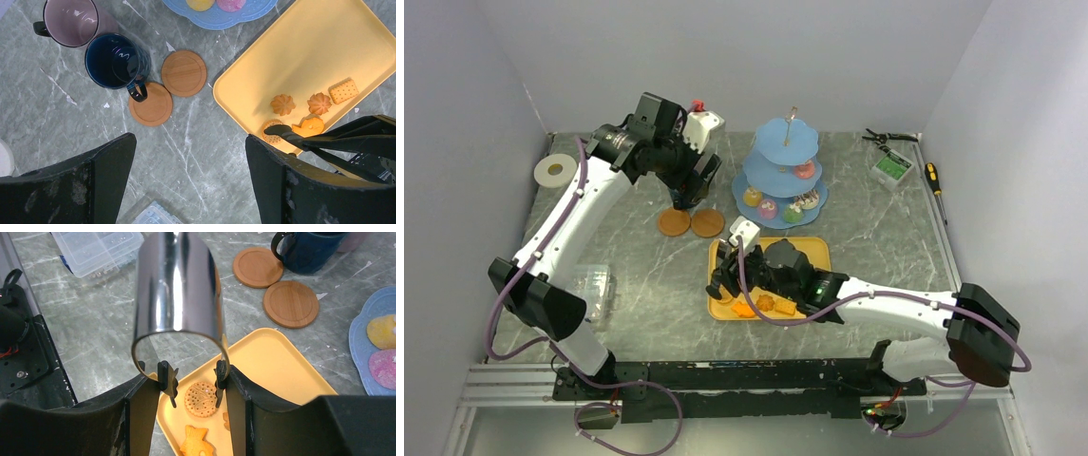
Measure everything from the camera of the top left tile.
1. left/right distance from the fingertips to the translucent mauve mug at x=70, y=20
Close to 22.3 centimeters to the left.
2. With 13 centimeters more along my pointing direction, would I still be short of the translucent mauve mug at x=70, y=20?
yep
